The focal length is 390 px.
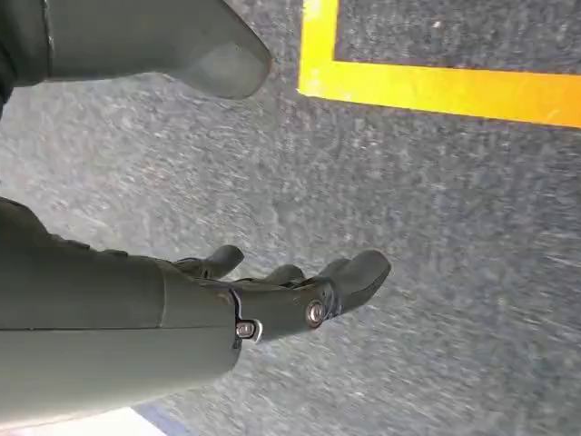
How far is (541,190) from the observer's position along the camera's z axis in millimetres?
495

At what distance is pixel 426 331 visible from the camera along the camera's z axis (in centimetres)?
64.0

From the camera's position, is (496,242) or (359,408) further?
(359,408)

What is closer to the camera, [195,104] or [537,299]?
[537,299]

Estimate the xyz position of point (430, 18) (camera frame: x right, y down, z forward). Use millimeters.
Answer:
(179, -254, 504)

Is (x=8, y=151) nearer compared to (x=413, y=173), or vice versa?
(x=413, y=173)

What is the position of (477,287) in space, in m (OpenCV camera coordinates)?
(0.271, 0.101, 0.576)

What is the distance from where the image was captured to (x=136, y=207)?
3.167ft

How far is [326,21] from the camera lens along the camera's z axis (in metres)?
0.578

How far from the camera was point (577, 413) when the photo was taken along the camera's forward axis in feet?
1.828

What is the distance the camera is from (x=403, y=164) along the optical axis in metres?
0.578

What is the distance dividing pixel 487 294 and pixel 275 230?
0.368m

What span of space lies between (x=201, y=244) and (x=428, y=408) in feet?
1.807

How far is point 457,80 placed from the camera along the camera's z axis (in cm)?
50.7

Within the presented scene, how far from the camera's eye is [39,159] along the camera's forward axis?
3.805 ft

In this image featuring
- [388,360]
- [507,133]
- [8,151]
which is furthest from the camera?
[8,151]

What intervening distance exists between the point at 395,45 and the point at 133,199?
0.704 m

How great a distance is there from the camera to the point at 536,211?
0.506 metres

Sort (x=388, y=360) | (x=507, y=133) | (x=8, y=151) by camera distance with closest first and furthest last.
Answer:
(x=507, y=133) < (x=388, y=360) < (x=8, y=151)

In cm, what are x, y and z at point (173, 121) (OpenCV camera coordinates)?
(-24.1, -20.0, 80.6)

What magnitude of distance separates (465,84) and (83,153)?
0.928 m

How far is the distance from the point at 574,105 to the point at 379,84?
0.234 metres

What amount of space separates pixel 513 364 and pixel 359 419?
32.3 cm
